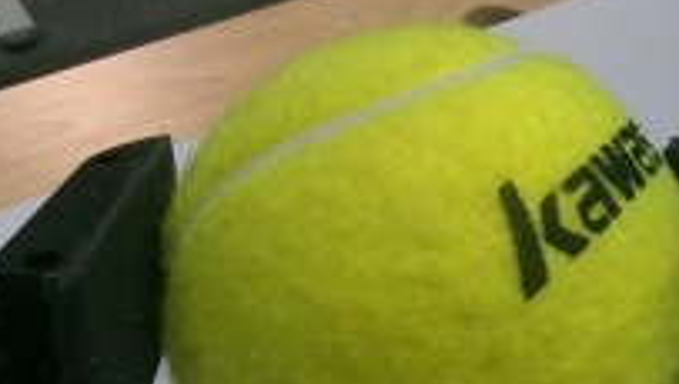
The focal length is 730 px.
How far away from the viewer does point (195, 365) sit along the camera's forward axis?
0.291 ft

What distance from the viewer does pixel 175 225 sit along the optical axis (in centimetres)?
9.7

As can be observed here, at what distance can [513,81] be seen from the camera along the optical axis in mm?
86

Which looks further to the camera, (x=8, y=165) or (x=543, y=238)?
(x=8, y=165)

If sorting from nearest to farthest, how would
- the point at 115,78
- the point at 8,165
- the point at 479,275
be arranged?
the point at 479,275 → the point at 8,165 → the point at 115,78

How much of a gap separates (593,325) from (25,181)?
32.9cm

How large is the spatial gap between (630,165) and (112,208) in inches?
2.47

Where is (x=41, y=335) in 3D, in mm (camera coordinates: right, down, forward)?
(-31, 15, 77)

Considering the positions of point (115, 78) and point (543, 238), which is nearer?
point (543, 238)

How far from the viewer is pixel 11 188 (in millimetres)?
350

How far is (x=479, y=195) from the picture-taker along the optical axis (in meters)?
0.08

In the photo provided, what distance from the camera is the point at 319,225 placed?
7.9 centimetres

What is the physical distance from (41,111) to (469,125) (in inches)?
13.81

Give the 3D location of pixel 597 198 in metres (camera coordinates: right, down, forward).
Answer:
(0.029, 0.001, 0.081)

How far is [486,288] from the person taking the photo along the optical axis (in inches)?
2.94

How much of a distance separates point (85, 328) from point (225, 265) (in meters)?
0.02

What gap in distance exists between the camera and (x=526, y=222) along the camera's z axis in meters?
0.08

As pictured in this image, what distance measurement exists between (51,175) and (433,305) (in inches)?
12.57

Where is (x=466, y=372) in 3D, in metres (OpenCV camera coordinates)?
(0.013, 0.019, 0.074)

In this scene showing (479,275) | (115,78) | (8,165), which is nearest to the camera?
(479,275)

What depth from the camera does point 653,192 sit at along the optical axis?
0.09 metres

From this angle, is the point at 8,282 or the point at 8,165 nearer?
the point at 8,282
